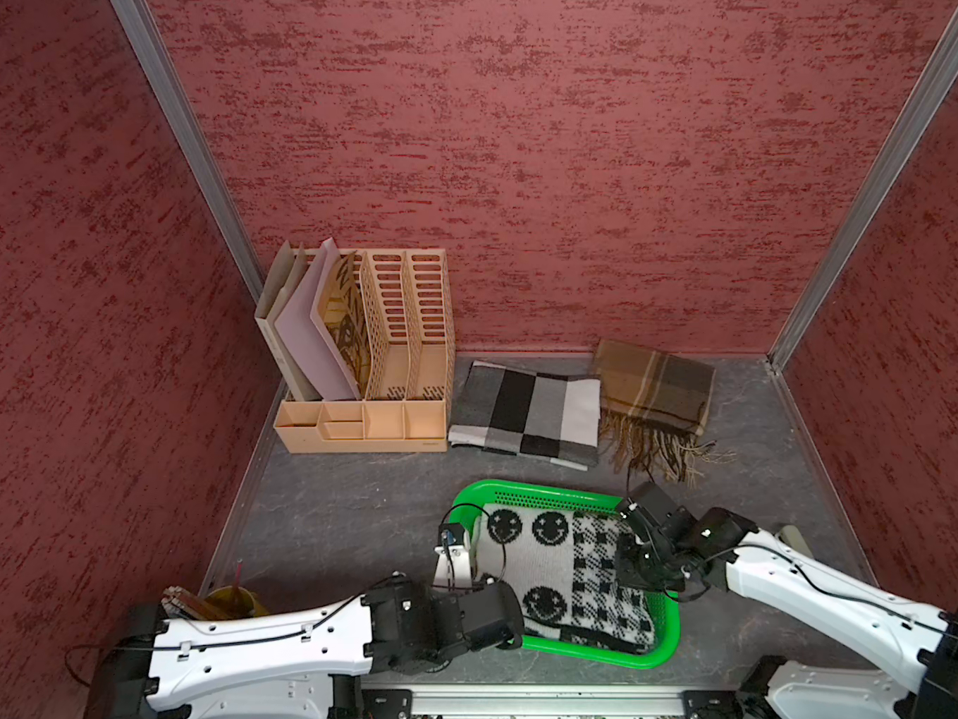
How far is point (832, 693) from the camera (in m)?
0.560
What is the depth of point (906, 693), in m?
0.489
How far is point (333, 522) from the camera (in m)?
0.958
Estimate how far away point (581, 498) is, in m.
0.885
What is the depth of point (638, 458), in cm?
105.1
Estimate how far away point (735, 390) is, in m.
1.174
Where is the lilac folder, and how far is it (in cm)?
(318, 363), 100.4 cm
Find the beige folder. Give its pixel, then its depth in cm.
(298, 388), 99.3 cm
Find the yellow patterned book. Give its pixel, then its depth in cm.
(342, 316), 101.1 cm
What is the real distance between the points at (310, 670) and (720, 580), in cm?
43.1
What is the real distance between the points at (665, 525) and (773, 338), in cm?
79.9
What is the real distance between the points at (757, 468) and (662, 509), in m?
0.505
